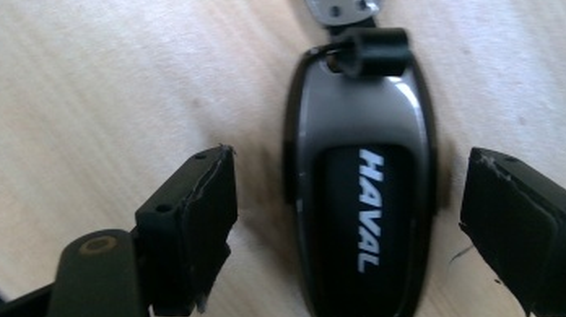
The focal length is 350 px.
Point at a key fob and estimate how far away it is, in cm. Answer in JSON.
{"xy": [358, 137], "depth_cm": 8.6}
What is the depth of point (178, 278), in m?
0.066
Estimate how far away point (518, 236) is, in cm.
7.1
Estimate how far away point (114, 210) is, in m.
0.114
